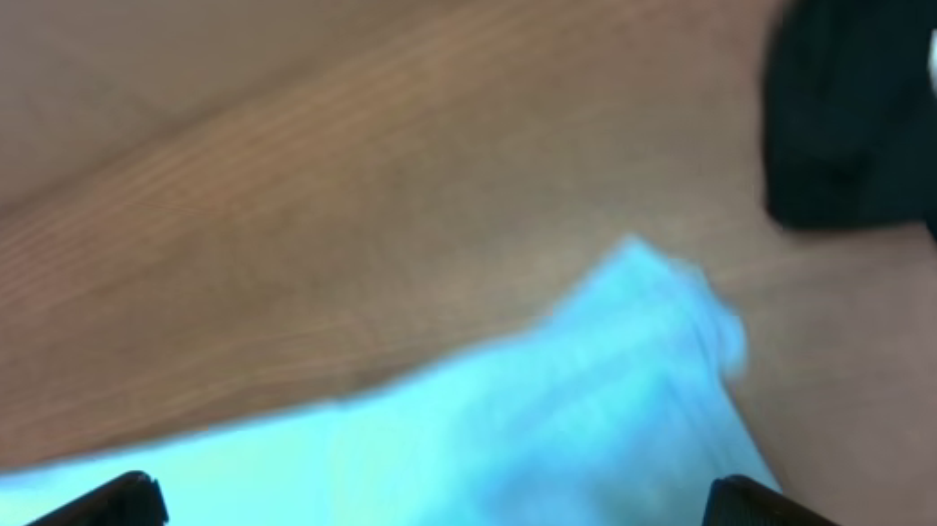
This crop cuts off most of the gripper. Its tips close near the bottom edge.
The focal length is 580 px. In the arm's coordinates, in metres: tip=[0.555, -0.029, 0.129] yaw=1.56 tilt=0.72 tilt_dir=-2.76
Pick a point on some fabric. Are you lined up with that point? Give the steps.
Fabric: pixel (487, 490)
Going straight down, the gripper lands at: (549, 460)
Gap right in the image ≈ -0.025 m
Gap up in the image ≈ -0.012 m
Image right, in the arm's axes = (cos(yaw), sin(yaw)) = (cos(1.56), sin(1.56)) = (0.011, 1.000)
Image up, in the arm's axes = (-sin(yaw), cos(yaw)) = (-1.000, 0.011)
Move = gap right * image right + gap up * image up = -0.025 * (0.011, 1.000) + (-0.012) * (-1.000, 0.011) = (0.012, -0.025) m
Target = tip + move = (0.555, -0.029) + (0.012, -0.025) = (0.567, -0.054) m
Distance to move = sqrt(0.012^2 + (-0.025)^2) = 0.028 m
Lined up (within 0.02 m)? 0.028 >= 0.02, so no
